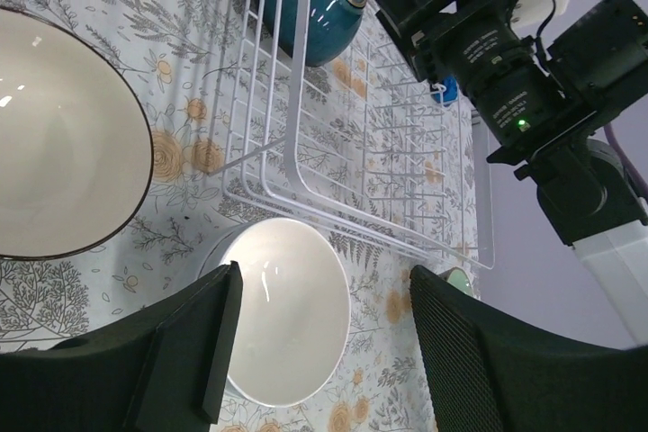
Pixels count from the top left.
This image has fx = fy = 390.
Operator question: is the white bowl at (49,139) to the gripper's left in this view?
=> Yes
